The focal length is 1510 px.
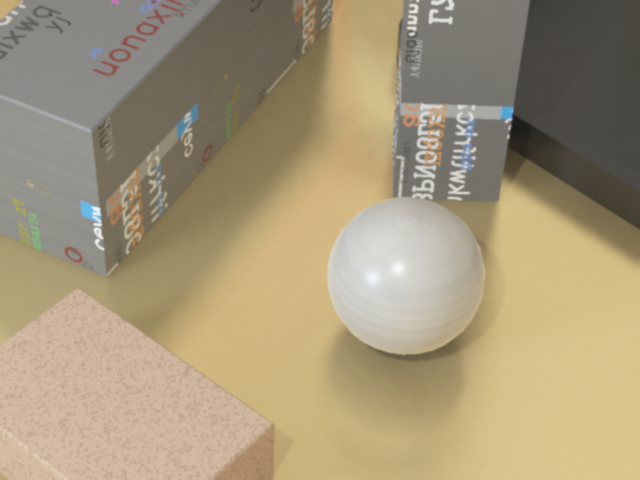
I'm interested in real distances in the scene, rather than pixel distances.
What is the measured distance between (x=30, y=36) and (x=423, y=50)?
0.15 m

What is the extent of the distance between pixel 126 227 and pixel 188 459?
12.5 centimetres

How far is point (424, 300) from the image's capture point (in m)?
0.52

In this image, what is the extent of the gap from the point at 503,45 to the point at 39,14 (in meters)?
0.17

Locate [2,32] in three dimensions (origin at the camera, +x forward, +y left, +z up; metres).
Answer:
(0.563, 0.119, 0.078)

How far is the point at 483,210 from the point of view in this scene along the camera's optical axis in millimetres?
610

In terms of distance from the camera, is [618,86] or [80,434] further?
[618,86]

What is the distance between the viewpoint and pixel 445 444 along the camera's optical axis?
1.726 ft

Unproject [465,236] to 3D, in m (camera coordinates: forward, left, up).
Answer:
(0.529, -0.051, 0.001)

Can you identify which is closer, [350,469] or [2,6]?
[350,469]

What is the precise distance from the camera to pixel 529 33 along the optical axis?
27.15 inches

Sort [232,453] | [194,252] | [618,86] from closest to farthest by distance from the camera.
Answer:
[232,453] → [194,252] → [618,86]

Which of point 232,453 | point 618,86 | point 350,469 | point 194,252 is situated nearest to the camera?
point 232,453

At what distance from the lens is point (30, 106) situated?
533 mm

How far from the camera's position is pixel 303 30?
0.67 m

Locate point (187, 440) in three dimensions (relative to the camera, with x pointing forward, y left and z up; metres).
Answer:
(0.487, 0.043, -0.065)

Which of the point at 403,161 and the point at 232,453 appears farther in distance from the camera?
the point at 403,161

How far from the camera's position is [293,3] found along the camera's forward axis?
647 mm

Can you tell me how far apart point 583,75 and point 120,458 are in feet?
0.97

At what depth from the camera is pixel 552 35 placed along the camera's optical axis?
0.69 m

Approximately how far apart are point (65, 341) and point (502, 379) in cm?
15.8

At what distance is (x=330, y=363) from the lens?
0.55 m

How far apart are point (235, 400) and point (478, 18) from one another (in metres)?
0.17
